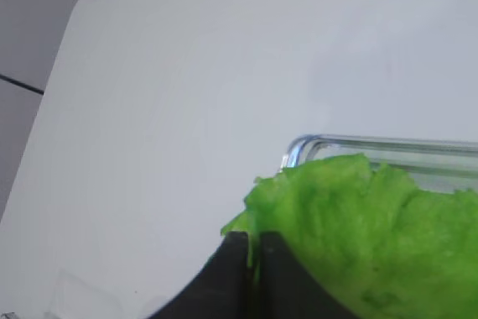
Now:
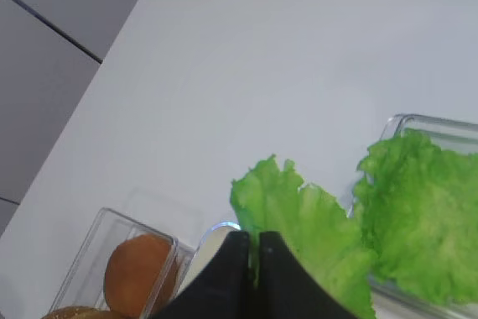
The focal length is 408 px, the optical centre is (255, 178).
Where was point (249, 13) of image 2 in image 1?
[162, 21]
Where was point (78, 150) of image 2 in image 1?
[19, 226]
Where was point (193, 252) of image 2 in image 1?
out of view
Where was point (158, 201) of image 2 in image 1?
[80, 288]
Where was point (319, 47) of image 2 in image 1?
[235, 44]
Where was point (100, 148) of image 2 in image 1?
[35, 221]
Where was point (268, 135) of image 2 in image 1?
[186, 182]
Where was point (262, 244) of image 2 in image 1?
on the gripper
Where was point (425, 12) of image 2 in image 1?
out of view
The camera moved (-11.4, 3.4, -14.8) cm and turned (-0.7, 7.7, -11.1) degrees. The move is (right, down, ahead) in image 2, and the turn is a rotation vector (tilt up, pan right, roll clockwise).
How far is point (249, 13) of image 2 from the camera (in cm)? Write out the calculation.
In image 1: (162, 21)
Lens distortion: small
Without the rotation = (162, 21) rotated by (0.7, -7.7, 11.1) degrees = (136, -12)
Shift in x = 136 - 249 = -113 px
Pixels from centre = 136 - 255 = -119 px
Depth = (focal length * move right - pixels from centre * move ahead) / shift = (408 * (-11.4) - (-119) * (-14.8)) / (-113) = (-4651.2 - 1761.2) / (-113) = -6412.4 / (-113) = 56.7 cm
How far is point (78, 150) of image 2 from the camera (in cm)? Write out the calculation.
In image 1: (19, 226)
Lens distortion: small
Without the rotation = (19, 226) rotated by (0.7, -7.7, 11.1) degrees = (-65, 169)
Shift in x = -65 - 78 = -143 px
Pixels from centre = -65 - 255 = -320 px
Depth = (focal length * move right - pixels from centre * move ahead) / shift = (408 * (-11.4) - (-320) * (-14.8)) / (-143) = (-4651.2 - 4736) / (-143) = -9387.2 / (-143) = 65.6 cm
